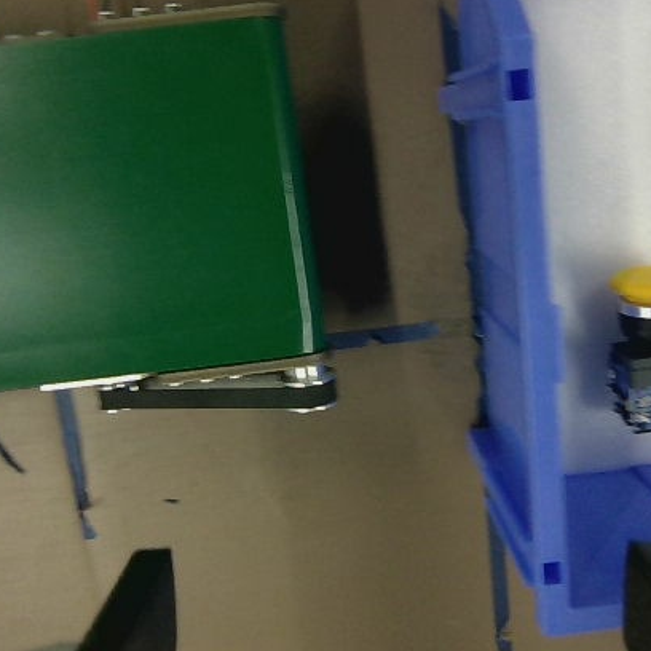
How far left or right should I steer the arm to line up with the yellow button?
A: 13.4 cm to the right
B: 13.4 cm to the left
A
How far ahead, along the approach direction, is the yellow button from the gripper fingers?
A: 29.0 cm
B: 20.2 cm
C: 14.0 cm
B
